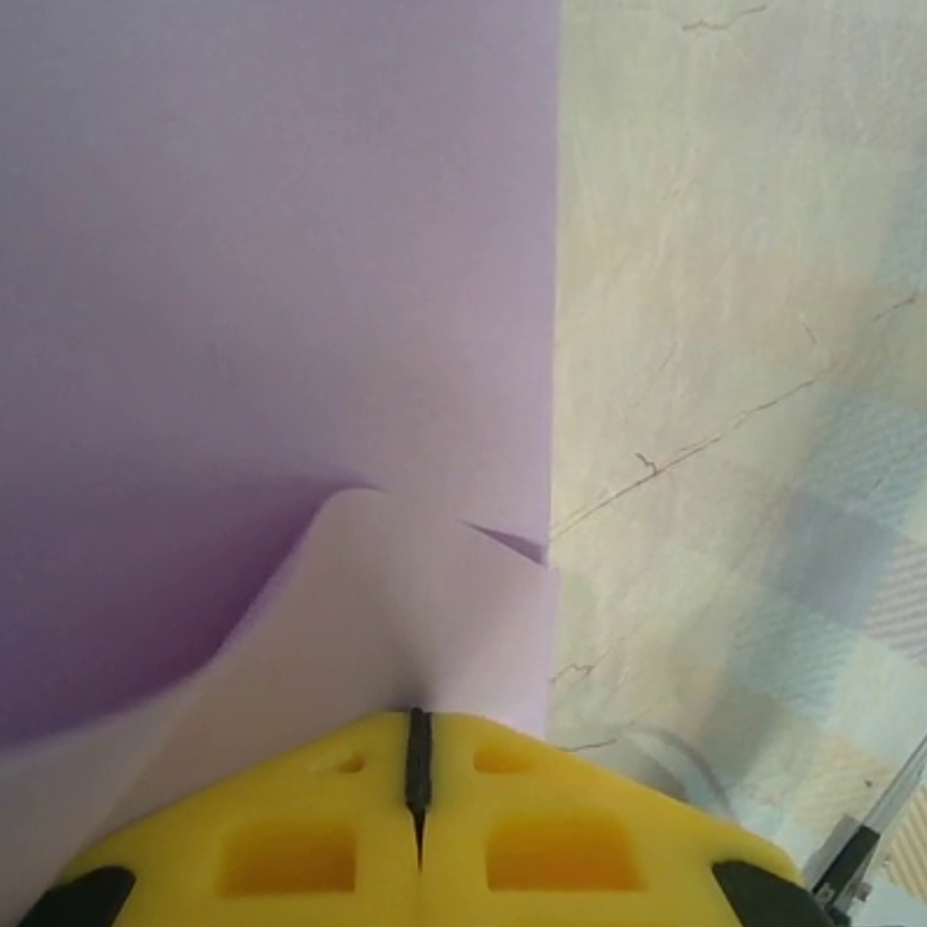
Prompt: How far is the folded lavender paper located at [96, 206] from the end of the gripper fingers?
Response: roughly 0.066m

